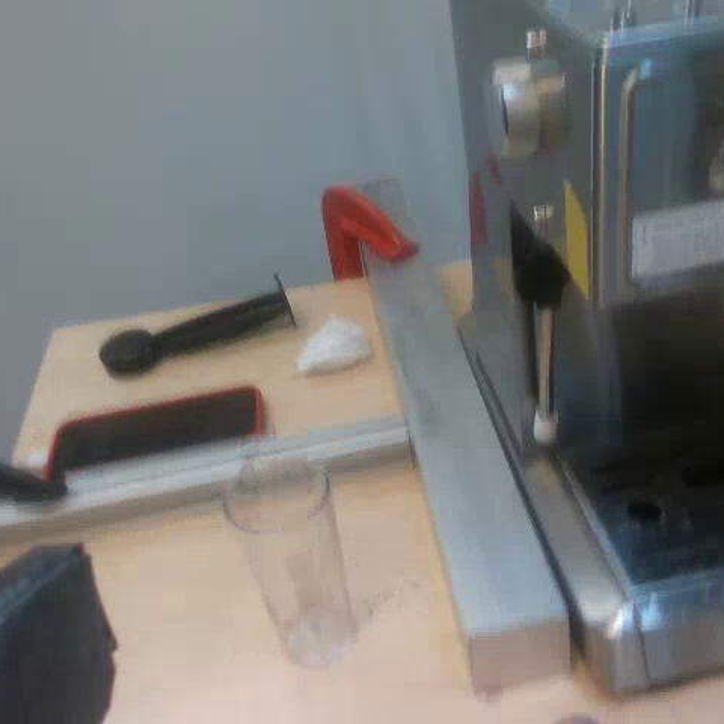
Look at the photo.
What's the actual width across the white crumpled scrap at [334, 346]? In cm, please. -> about 4.9cm
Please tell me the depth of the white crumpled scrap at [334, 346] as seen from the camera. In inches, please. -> about 28.4in
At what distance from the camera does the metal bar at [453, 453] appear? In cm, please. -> about 55.2cm
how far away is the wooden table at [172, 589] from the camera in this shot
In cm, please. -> about 55.6cm
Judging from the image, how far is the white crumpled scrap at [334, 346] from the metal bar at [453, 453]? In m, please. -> about 0.206m
